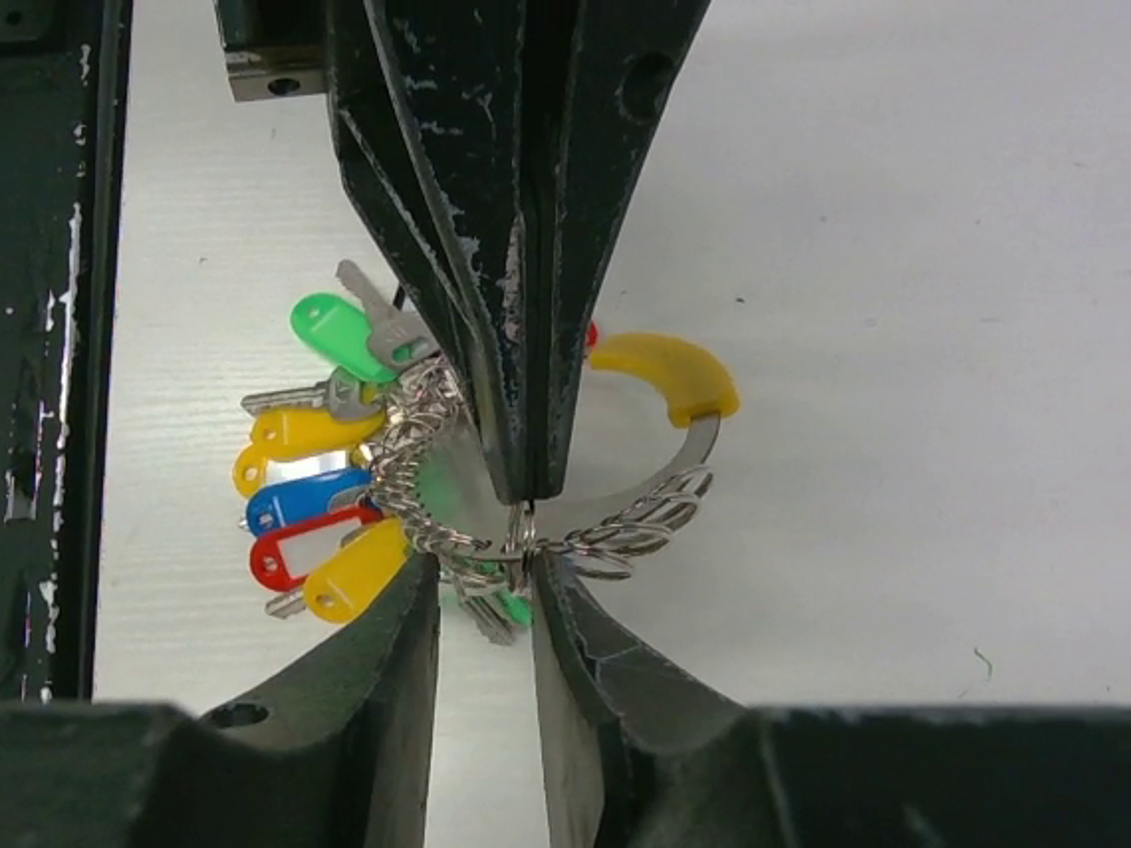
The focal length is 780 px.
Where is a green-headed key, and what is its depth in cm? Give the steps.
Position in the image: (332, 324)
Edges: (329, 362), (365, 314)
Size in pixels = √((365 - 329)² + (362 - 314)²) = 60 px
True size ≈ 2.1 cm
Distance = focal length × true size / size in pixels = 780 × 2.1 / 60 = 27.3 cm
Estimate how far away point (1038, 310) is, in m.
0.28
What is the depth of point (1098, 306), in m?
0.28
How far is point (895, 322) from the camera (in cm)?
28.1
